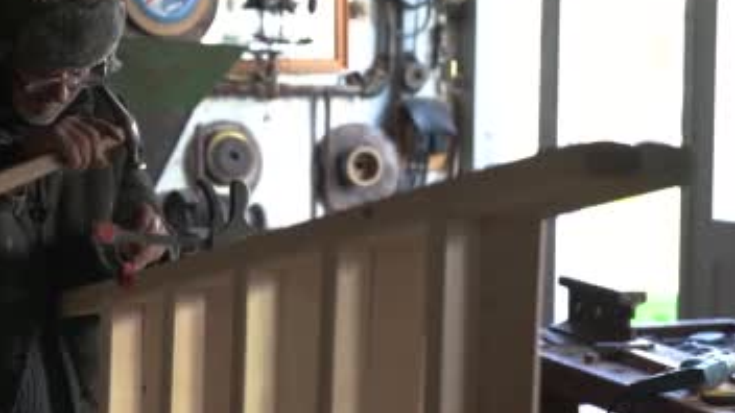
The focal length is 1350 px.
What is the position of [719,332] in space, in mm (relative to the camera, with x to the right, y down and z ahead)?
(788, 283, 3010)

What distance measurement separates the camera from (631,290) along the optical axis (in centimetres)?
283

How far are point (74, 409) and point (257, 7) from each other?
413 cm

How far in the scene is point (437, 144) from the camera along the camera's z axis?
611 cm

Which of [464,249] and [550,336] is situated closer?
[464,249]

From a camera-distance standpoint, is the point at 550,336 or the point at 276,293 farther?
the point at 550,336

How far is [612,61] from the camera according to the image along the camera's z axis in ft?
18.2

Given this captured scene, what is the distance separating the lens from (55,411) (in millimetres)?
1877

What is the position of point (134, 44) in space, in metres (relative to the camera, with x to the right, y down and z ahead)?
(-0.58, -0.40, 3.35)

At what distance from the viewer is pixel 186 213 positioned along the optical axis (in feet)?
7.87

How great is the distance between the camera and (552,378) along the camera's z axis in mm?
2622

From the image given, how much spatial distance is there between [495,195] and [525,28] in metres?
5.25

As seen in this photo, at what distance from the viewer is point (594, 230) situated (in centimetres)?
578

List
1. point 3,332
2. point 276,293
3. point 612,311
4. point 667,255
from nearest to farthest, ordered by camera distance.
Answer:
point 276,293, point 3,332, point 612,311, point 667,255

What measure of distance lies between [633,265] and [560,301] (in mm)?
403

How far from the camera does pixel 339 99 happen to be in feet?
20.1

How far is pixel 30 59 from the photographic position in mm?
1733

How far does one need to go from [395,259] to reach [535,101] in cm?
497

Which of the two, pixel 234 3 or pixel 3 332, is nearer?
pixel 3 332

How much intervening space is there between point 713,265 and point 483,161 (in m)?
1.68

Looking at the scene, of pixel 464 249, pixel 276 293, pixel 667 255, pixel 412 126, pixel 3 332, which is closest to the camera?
pixel 464 249

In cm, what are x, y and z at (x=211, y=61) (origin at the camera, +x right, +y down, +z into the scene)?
(-41, -38, 351)

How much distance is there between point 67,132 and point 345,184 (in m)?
4.46
